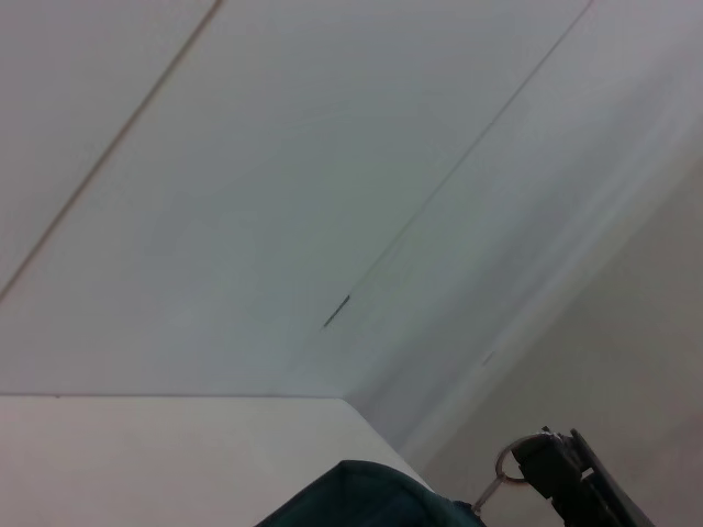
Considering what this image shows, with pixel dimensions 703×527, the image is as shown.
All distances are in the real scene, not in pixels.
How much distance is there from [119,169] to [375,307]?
43.7 centimetres

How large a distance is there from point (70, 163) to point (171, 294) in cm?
15.6

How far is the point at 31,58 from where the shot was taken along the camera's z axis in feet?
0.985

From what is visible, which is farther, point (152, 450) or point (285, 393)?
point (285, 393)

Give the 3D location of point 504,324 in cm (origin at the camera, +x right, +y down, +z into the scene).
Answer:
(30.4, 11.0, 126.9)

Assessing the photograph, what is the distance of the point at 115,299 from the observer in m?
0.447

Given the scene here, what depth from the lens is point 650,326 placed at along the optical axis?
62.15 inches

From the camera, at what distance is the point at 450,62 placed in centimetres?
53.0

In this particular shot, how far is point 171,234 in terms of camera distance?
442 mm

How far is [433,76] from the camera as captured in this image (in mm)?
528

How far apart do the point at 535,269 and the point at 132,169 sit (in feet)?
2.948

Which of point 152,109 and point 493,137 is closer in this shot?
point 152,109

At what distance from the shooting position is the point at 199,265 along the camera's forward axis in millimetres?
485

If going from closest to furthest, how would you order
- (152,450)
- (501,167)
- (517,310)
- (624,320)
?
(152,450) → (501,167) → (517,310) → (624,320)

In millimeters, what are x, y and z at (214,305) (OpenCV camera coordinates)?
(-103, 32, 535)

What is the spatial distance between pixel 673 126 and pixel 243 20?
1.021 m

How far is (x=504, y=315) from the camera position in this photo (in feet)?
4.010

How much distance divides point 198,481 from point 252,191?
226 mm

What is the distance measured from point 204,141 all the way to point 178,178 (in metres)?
0.028

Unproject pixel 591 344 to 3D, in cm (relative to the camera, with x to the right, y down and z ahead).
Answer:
(59.1, 18.6, 160.9)

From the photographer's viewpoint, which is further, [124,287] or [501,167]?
[501,167]

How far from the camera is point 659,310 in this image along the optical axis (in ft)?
5.169

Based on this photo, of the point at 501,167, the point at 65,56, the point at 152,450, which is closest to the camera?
the point at 65,56
